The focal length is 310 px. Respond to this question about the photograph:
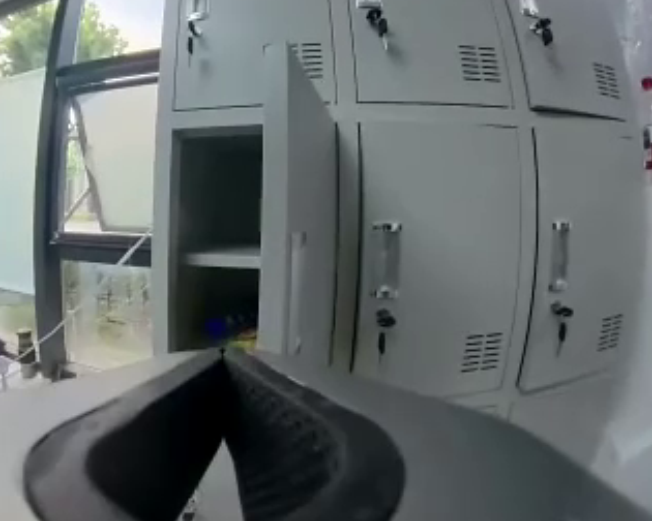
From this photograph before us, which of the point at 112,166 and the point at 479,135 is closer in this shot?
the point at 479,135

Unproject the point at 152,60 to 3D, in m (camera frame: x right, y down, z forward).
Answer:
(-0.703, -0.847, 1.008)

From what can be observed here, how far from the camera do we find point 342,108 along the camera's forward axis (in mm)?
443

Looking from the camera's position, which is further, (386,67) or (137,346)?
(137,346)

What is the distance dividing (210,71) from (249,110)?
9.8cm

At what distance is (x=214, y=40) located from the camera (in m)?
0.406

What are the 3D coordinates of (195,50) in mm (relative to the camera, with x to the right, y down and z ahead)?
(-197, -343, 405)

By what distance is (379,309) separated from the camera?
19.22 inches

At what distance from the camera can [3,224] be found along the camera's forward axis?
3.586 ft

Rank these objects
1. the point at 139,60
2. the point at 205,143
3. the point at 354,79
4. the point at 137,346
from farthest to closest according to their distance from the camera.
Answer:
1. the point at 137,346
2. the point at 139,60
3. the point at 205,143
4. the point at 354,79

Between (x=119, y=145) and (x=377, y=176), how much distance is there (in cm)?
127.8

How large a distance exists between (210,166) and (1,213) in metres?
1.595

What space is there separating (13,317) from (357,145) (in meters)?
1.992

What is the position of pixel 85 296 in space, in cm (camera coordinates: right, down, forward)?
(-113.6, 23.1, 124.6)

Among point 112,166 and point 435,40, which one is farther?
point 112,166

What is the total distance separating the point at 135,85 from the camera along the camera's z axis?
1.080 metres

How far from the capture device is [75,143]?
1102 millimetres

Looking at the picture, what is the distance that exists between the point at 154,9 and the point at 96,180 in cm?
91.8

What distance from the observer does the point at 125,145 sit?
1149 millimetres

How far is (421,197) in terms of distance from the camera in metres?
0.472

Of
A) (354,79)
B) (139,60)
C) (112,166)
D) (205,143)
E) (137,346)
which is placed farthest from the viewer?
(137,346)

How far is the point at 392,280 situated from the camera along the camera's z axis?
48.5cm

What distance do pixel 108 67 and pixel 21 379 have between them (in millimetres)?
1602
